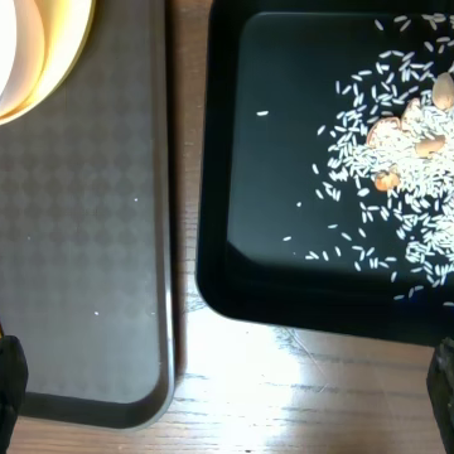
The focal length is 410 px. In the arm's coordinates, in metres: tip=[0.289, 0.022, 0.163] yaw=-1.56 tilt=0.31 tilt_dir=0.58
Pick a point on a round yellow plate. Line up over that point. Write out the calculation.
Round yellow plate: pixel (62, 25)
Going straight down, the gripper lands at: (269, 235)
Error right in the image ≈ -0.123 m
Error up in the image ≈ 0.126 m
Image right, in the arm's axes = (cos(yaw), sin(yaw)) = (cos(-1.56), sin(-1.56)) = (0.011, -1.000)
Image up, in the arm's axes = (-sin(yaw), cos(yaw)) = (1.000, 0.011)
Move = error right · image right + error up · image up = -0.123 · (0.011, -1.000) + 0.126 · (1.000, 0.011) = (0.125, 0.124) m
New position = tip + move = (0.289, 0.022) + (0.125, 0.124) = (0.414, 0.146) m
Length of the move = √(0.125² + 0.124²) = 0.176 m
Lined up already (within 0.02 m)? 0.176 ≥ 0.02, so no
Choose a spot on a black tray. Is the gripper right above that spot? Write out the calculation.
Black tray: pixel (289, 46)
Going straight down, the gripper lands at: (269, 235)
Error right in the image ≈ 0.010 m
Error up in the image ≈ 0.114 m
Image right, in the arm's axes = (cos(yaw), sin(yaw)) = (cos(-1.56), sin(-1.56)) = (0.011, -1.000)
Image up, in the arm's axes = (-sin(yaw), cos(yaw)) = (1.000, 0.011)
Move = error right · image right + error up · image up = 0.010 · (0.011, -1.000) + 0.114 · (1.000, 0.011) = (0.114, -0.009) m
New position = tip + move = (0.289, 0.022) + (0.114, -0.009) = (0.403, 0.013) m
Length of the move = √(0.114² + (-0.009)²) = 0.114 m
Lined up (within 0.02 m)? 0.114 ≥ 0.02, so no
